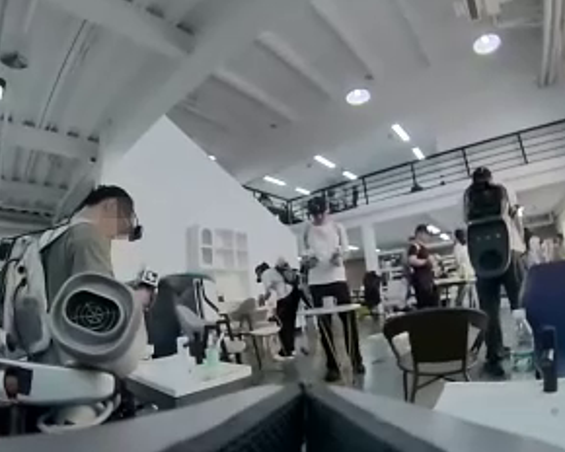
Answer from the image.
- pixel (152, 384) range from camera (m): 1.2
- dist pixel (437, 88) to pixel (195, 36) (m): 6.0
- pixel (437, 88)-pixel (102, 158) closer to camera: pixel (102, 158)
